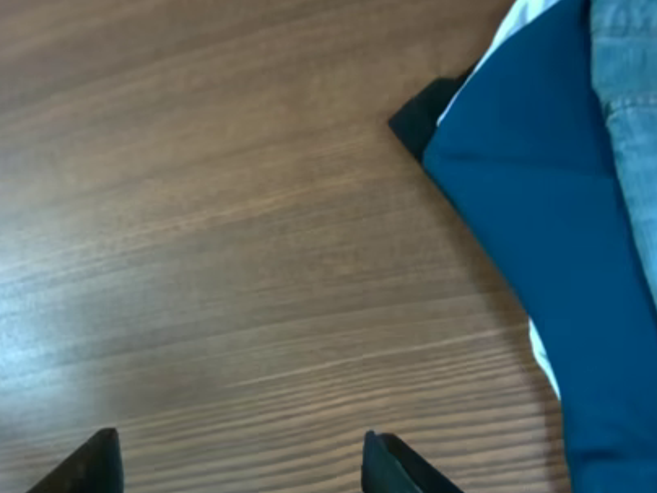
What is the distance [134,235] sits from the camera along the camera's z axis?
0.400m

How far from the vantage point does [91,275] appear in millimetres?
394

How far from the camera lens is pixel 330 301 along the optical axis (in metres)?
0.379

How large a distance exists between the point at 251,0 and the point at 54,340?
1.049 feet

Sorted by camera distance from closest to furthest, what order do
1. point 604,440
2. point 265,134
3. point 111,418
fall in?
point 604,440 → point 111,418 → point 265,134

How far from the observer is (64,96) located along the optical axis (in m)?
0.431

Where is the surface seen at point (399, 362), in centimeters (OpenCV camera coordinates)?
(4.7, 7.9, 36.8)

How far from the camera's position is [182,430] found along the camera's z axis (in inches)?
14.35

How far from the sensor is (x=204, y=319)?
38.2 cm

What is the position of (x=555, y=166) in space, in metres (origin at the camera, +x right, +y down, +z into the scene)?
(0.145, -0.051, 0.367)

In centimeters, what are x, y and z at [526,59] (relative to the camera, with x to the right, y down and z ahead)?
(13.2, -12.7, 38.3)

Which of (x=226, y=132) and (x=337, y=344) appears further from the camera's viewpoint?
(x=226, y=132)

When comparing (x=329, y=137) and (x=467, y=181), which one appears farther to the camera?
(x=329, y=137)

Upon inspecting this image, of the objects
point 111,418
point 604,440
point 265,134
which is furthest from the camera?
point 265,134

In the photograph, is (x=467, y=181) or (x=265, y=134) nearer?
(x=467, y=181)

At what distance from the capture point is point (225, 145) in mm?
411

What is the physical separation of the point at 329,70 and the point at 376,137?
2.65 inches

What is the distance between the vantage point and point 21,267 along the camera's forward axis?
15.73 inches

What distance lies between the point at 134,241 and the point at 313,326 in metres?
0.155

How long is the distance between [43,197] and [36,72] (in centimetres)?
11.9

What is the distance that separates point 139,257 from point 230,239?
0.242 ft

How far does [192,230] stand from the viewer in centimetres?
39.7

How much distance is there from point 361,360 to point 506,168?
15.9 cm
